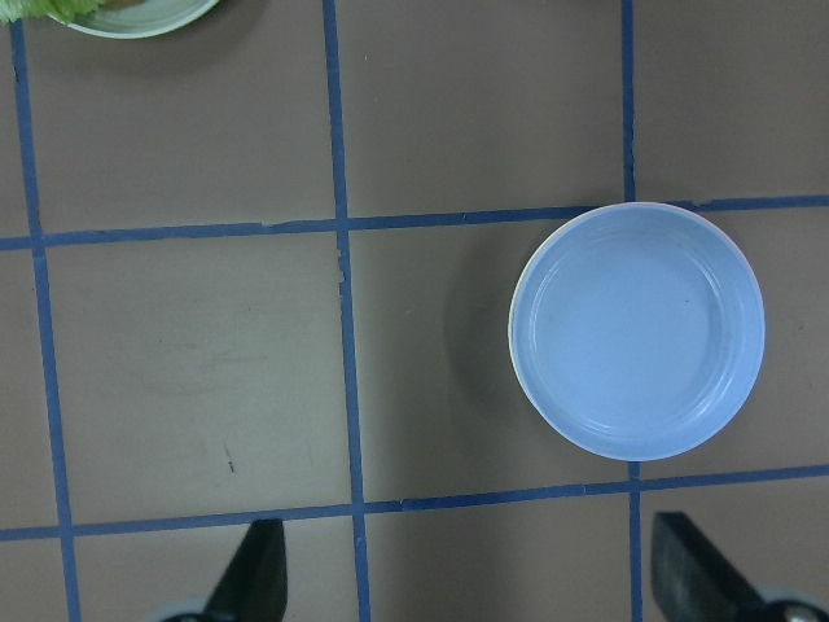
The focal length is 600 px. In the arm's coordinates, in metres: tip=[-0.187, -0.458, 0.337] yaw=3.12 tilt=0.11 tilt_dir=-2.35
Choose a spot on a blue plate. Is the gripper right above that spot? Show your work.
Blue plate: at (637, 324)
Going straight down, the gripper lands at: (405, 368)
Error right in the picture ≈ 0.198 m
Error up in the picture ≈ 0.032 m
Picture right, in the arm's axes = (cos(yaw), sin(yaw)) = (cos(3.12), sin(3.12)) = (-1.000, 0.022)
Picture up, in the arm's axes = (-sin(yaw), cos(yaw)) = (-0.022, -1.000)
Move = error right * picture right + error up * picture up = 0.198 * (-1.000, 0.022) + 0.032 * (-0.022, -1.000) = (-0.199, -0.028) m
Target = tip + move = (-0.187, -0.458) + (-0.199, -0.028) = (-0.386, -0.486) m
Length of the move = sqrt((-0.199)^2 + (-0.028)^2) = 0.201 m
Lined up (within 0.02 m)? 0.201 >= 0.02, so no
